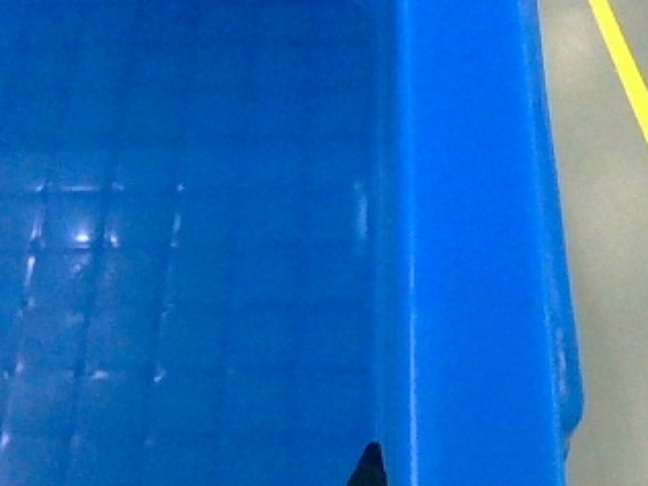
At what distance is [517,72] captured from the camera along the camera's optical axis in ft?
0.313

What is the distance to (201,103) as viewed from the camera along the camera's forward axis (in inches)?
11.51

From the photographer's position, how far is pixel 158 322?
256 millimetres

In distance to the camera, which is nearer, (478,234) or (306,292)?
(478,234)

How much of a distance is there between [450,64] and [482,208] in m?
0.020

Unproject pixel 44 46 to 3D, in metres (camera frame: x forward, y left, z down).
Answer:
(0.310, 0.102, -0.072)

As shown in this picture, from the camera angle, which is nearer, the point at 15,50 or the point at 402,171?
the point at 402,171

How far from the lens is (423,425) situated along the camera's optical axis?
78 mm

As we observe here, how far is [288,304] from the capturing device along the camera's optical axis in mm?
257

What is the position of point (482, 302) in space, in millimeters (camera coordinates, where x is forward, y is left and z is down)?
(82, -16, 6)

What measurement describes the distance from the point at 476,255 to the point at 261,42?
0.759 feet

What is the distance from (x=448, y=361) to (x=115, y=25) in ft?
0.865

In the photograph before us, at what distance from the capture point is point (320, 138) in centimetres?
28.1

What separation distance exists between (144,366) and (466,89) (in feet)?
0.587

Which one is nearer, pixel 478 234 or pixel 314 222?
pixel 478 234

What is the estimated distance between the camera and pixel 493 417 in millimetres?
77

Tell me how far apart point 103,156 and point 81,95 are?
28 mm

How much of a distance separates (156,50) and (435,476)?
25.6cm

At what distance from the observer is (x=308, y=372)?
247 millimetres

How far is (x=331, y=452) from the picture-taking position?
23.9 cm

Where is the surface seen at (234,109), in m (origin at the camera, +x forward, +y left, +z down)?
(0.290, 0.030, -0.046)
